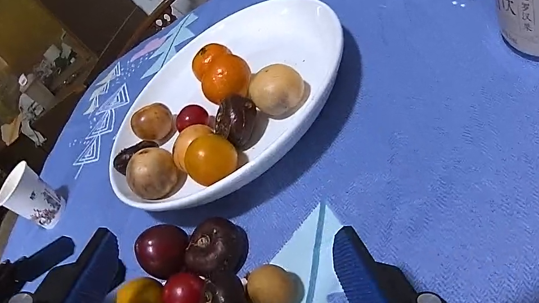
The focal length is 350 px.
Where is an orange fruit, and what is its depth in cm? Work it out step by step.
Location: (226, 76)
Edges: (201, 84), (249, 69)
Size in pixels = √((249 - 201)² + (84 - 69)²) = 50 px
True size ≈ 4.4 cm
Depth = focal length · true size / size in pixels = 350 · 4.4 / 50 = 30.8 cm
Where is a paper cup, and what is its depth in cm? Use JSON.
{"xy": [26, 193], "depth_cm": 39.7}
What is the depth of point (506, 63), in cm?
17.1
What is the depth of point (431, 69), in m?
0.21
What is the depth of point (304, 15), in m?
0.31
